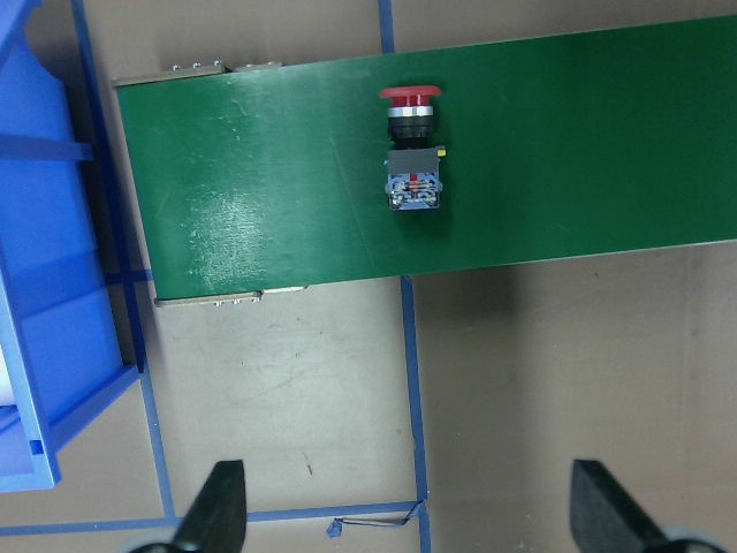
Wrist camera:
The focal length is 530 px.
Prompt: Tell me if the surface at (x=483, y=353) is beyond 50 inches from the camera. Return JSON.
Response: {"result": false}

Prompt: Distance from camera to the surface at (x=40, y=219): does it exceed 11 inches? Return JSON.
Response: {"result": true}

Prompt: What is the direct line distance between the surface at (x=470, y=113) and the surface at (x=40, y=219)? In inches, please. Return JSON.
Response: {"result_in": 12.2}

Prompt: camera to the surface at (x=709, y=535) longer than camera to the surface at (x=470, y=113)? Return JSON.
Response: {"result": true}

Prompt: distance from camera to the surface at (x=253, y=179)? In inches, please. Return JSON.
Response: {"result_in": 14.8}

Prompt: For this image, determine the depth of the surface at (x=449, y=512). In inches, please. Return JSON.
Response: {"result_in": 19.7}

